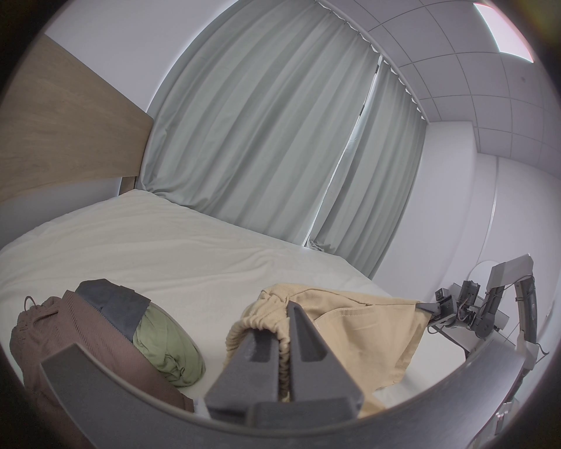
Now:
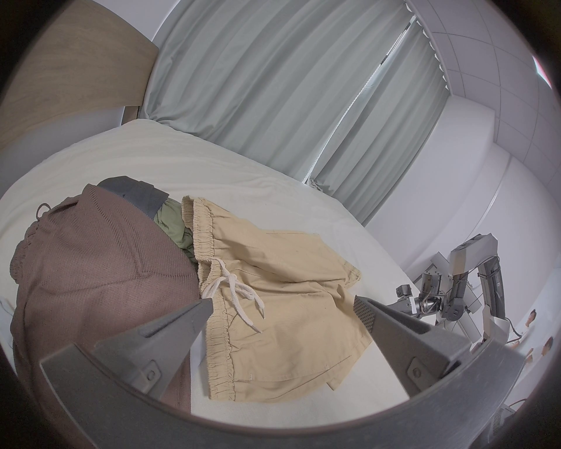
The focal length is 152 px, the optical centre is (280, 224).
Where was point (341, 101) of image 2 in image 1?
[329, 160]
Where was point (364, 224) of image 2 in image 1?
[371, 276]
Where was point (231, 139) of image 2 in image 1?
[227, 210]
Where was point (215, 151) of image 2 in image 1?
[210, 226]
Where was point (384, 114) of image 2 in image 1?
[372, 163]
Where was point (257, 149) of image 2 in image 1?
[253, 218]
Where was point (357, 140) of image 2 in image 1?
[351, 195]
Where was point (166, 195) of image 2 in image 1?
[148, 302]
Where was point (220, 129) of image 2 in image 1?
[215, 200]
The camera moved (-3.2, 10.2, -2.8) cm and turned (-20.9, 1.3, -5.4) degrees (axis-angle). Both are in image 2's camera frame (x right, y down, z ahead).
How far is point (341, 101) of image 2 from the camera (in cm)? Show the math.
Same point in image 1: (329, 160)
Lens distortion: too large to triangulate
Depth ≈ 98.3 cm
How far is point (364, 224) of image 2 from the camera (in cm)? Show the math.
Same point in image 1: (371, 276)
Lens distortion: too large to triangulate
Depth ≈ 209.3 cm
